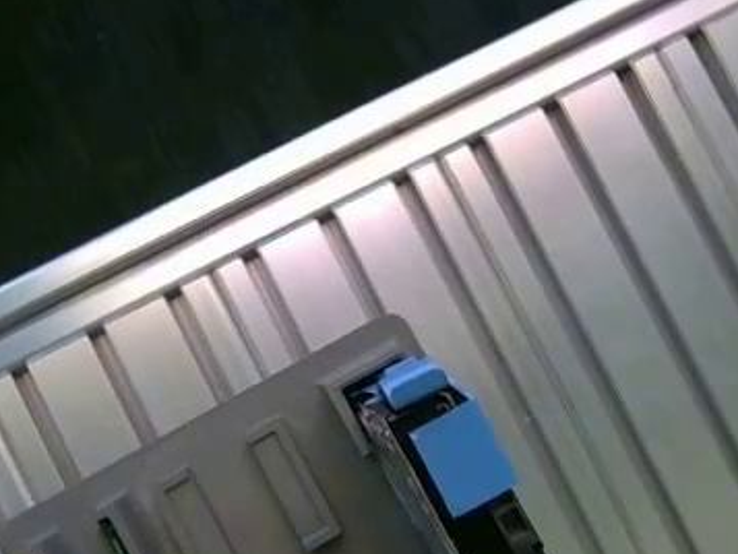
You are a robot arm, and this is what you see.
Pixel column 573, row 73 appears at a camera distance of 400 millimeters.
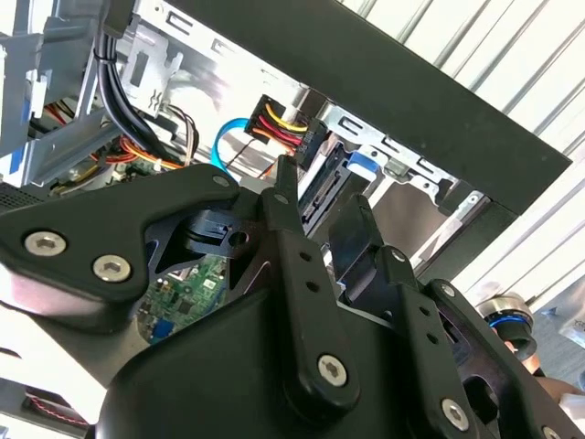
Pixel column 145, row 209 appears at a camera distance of 87 millimeters.
